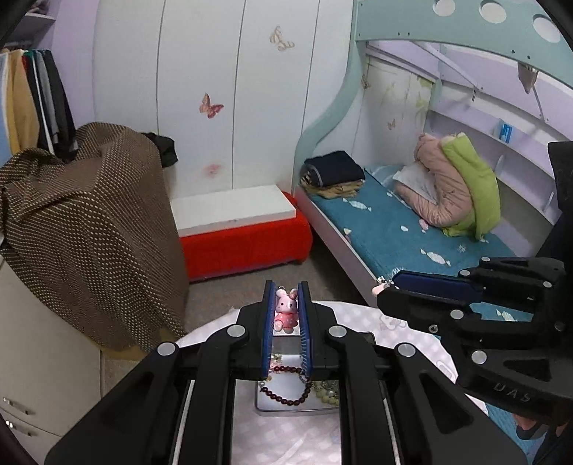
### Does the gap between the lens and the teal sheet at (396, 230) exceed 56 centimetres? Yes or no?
yes

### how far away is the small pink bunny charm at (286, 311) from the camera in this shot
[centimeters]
12.0

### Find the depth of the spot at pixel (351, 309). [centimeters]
35.2

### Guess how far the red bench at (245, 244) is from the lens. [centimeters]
110.9

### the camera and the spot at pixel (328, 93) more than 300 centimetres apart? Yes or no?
no

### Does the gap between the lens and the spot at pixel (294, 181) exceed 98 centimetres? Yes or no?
yes

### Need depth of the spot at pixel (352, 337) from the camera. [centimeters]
7.5

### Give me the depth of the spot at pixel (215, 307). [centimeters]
108.3

